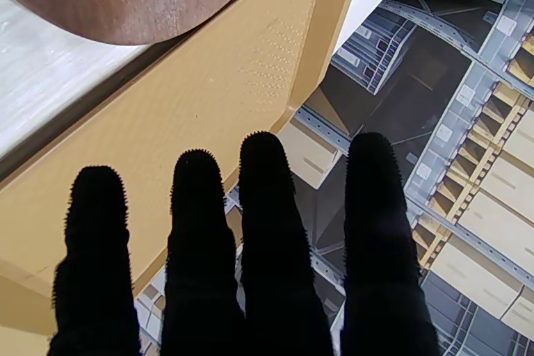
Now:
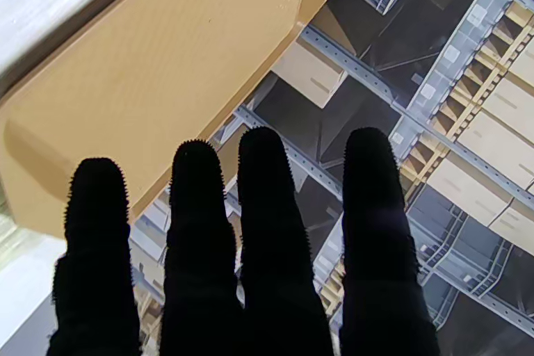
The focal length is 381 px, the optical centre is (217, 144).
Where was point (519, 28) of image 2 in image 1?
[508, 108]
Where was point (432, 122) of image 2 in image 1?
[431, 203]
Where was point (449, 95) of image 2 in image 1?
[445, 175]
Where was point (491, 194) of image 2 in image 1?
[500, 281]
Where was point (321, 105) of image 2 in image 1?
[316, 186]
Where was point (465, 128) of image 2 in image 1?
[465, 209]
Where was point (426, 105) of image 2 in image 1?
[423, 185]
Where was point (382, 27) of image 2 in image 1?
[373, 107]
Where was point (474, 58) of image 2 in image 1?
[467, 137]
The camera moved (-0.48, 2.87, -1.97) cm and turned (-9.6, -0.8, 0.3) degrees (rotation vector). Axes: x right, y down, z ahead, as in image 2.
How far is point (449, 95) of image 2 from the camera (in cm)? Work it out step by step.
Same point in image 1: (445, 175)
Lens distortion: small
With the camera's turn undone = (445, 175) rotated by (9.6, 0.8, -0.3) degrees = (452, 110)
Shift in y = 110 - 95 = 15 px
Pixels from centre = 110 - 144 = -34 px
Depth = (focal length · move down - pixels from centre · move ahead) / shift = (381 · 2.87 - (-34) · (-1.97)) / 15 = (1093.47 - 66.98) / 15 = 1026.49 / 15 = 68.4 cm
